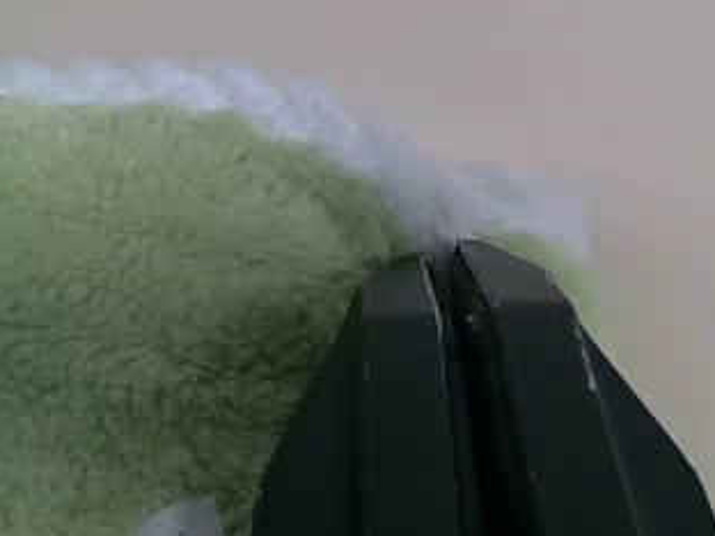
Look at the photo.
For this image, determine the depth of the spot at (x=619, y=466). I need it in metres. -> The camera is 0.063m from the spot at (x=619, y=466).
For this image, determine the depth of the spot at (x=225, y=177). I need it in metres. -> The camera is 0.099m from the spot at (x=225, y=177).
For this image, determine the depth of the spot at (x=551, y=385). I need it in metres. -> The camera is 0.068m from the spot at (x=551, y=385).
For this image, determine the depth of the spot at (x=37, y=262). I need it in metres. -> The camera is 0.094m from the spot at (x=37, y=262).
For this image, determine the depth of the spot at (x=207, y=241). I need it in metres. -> The camera is 0.096m from the spot at (x=207, y=241).
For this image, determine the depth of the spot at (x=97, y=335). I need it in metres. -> The camera is 0.091m from the spot at (x=97, y=335).
